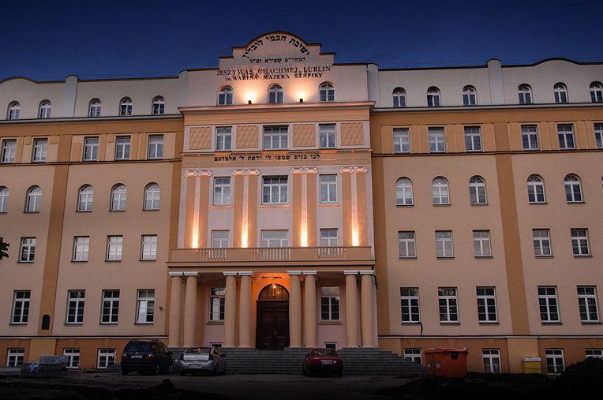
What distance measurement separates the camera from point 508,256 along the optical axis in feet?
114

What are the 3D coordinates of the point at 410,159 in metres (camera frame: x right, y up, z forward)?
(6.77, 2.49, 36.76)

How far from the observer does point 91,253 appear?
118ft

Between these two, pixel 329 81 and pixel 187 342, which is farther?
pixel 329 81

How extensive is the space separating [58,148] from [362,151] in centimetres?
1970

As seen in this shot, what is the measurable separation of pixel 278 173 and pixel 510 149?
46.9 ft

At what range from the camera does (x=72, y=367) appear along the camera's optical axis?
34.2 m

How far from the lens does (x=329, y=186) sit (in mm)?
35925

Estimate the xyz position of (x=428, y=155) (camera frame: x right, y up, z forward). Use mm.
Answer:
(7863, 2727, 36666)

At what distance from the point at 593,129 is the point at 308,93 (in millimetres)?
17642

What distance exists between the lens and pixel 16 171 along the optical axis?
3769 cm

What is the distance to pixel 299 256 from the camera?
32.8 m

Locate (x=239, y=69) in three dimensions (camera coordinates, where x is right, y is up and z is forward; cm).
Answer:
(-405, 855, 3846)

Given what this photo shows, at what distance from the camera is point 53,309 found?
34.9m

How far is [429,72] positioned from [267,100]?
10669mm

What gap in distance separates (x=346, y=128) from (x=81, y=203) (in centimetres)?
1742

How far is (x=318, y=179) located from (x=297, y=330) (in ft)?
30.7

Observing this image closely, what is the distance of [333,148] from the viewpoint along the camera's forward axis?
36.2 metres

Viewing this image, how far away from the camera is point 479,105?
37150mm
